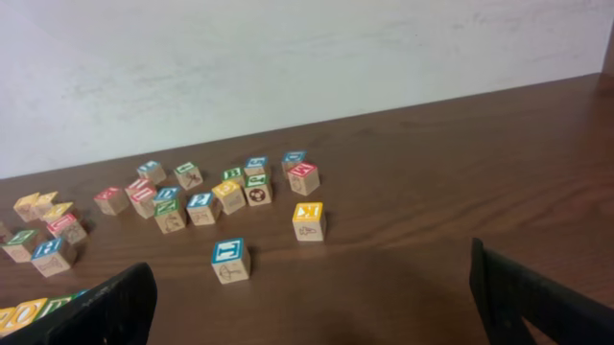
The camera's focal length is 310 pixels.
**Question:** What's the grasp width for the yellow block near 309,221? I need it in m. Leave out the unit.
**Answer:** 0.032

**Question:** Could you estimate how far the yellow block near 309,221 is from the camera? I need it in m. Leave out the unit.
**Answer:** 0.331

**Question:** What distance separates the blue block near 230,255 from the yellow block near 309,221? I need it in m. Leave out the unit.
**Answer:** 0.087

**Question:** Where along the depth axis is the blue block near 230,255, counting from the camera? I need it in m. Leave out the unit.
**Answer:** 0.305

